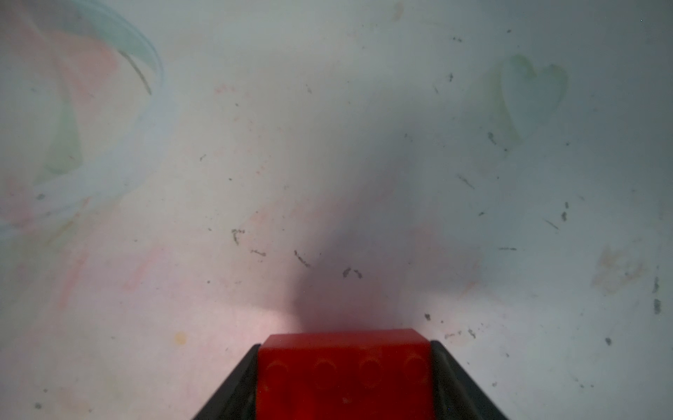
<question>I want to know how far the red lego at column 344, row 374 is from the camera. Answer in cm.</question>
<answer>7.6 centimeters</answer>
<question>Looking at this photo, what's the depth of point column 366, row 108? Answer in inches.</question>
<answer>4.1 inches</answer>
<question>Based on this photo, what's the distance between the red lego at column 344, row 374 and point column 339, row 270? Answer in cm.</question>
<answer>4.4 centimeters</answer>
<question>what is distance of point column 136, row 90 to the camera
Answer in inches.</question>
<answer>3.8 inches</answer>
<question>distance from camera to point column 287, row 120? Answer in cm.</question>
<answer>10.3 centimeters</answer>
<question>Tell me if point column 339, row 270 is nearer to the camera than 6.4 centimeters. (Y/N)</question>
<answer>N</answer>
